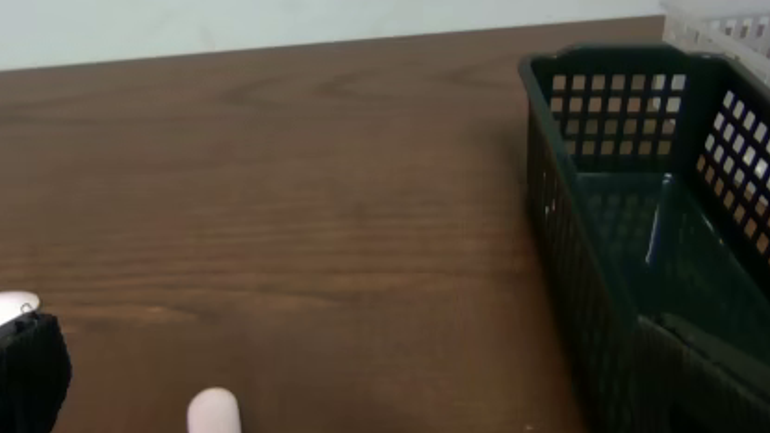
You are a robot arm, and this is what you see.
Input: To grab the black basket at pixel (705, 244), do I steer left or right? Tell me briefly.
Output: Easy: right.
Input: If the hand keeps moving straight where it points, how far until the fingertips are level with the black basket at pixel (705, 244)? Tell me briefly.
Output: Something like 20.9 centimeters.
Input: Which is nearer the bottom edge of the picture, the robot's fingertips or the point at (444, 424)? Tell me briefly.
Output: The point at (444, 424) is closer to the bottom edge than the robot's fingertips.
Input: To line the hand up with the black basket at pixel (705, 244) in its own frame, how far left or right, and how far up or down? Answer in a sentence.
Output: Go 21.0 centimeters to the right and 13.6 centimeters down.
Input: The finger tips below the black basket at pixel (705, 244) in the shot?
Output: Yes.
